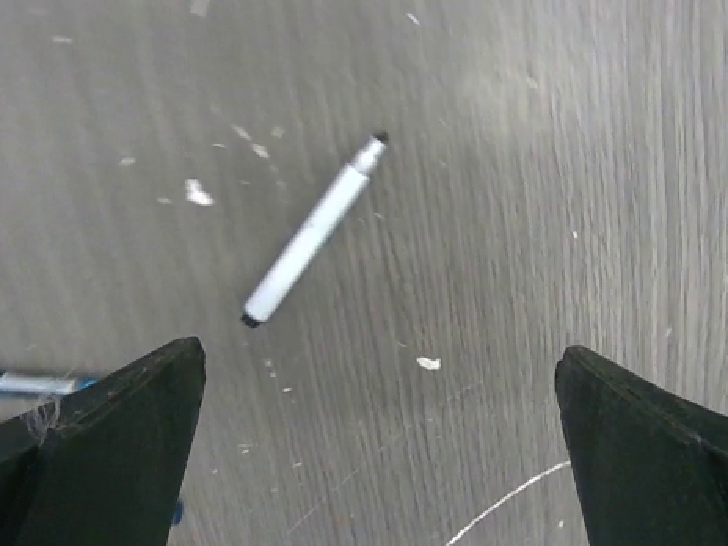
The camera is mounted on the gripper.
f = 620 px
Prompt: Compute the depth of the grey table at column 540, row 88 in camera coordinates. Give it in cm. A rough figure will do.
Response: 20cm, roughly.

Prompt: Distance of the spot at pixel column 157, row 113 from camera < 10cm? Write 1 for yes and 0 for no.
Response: 0

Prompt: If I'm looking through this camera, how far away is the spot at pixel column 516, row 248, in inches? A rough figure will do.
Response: Maybe 9in.

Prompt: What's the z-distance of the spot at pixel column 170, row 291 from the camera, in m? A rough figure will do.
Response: 0.24m or so.

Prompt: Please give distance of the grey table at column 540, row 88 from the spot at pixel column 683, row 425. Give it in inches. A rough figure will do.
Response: ~6in

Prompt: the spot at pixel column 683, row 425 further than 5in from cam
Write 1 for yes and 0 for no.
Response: 0

